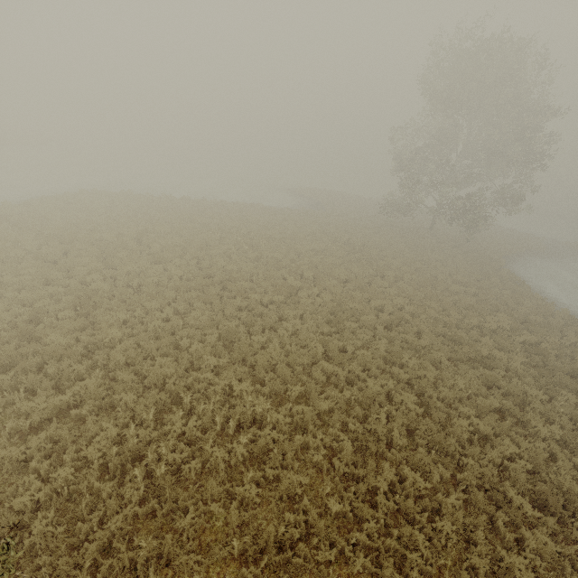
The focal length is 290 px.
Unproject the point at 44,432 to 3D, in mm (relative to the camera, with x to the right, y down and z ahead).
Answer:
(-5944, 3483, 7031)

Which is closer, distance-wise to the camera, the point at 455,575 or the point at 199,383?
the point at 455,575

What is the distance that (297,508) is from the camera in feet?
21.7

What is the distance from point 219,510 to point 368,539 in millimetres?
3181

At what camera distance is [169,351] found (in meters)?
10.2

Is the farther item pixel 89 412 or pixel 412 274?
pixel 412 274

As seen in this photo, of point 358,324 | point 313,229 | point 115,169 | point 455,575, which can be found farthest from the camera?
point 115,169

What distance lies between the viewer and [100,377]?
8828 mm

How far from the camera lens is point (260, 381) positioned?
32.5 feet

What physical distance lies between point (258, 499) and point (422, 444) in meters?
5.08

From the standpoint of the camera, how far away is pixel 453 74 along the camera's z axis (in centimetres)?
2581

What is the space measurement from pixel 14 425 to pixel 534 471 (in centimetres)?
1415

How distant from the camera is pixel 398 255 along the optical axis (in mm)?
23703

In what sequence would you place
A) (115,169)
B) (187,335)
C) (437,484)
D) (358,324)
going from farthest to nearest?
(115,169), (358,324), (187,335), (437,484)

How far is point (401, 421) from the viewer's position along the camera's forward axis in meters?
8.91

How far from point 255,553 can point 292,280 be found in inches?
465

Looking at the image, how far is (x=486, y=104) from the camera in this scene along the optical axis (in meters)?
24.8

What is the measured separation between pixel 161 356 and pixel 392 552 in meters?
8.16

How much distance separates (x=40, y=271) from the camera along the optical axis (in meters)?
12.7
